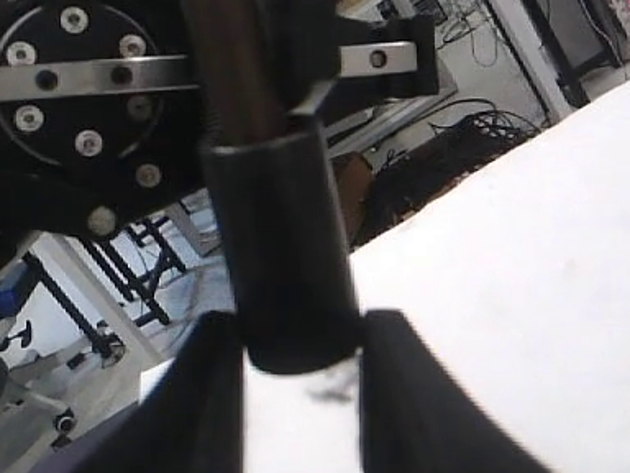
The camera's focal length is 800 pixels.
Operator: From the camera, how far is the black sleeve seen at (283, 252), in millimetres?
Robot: Around 108 millimetres
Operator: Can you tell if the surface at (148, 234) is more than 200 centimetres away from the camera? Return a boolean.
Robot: True
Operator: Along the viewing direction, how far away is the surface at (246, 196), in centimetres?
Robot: Around 10.6 centimetres
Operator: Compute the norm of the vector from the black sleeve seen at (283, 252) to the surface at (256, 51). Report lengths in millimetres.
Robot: Around 27 millimetres
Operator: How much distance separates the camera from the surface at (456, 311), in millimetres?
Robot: Around 580 millimetres
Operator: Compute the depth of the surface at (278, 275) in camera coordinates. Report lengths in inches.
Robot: Around 4.3 inches
